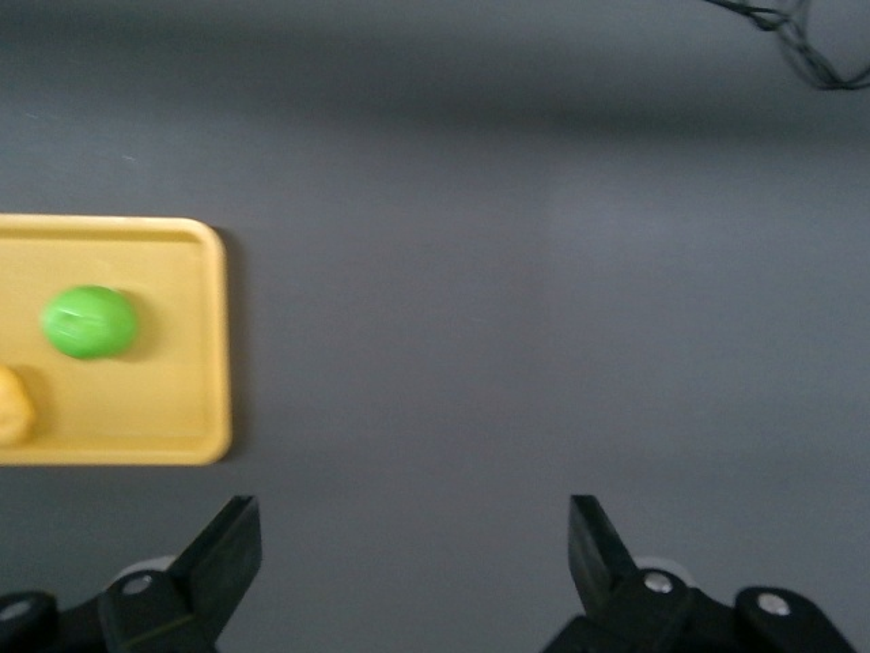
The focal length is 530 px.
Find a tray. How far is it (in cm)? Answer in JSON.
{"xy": [150, 404], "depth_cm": 58.7}
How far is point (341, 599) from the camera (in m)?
0.632
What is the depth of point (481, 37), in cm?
56.4
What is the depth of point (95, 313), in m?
0.518
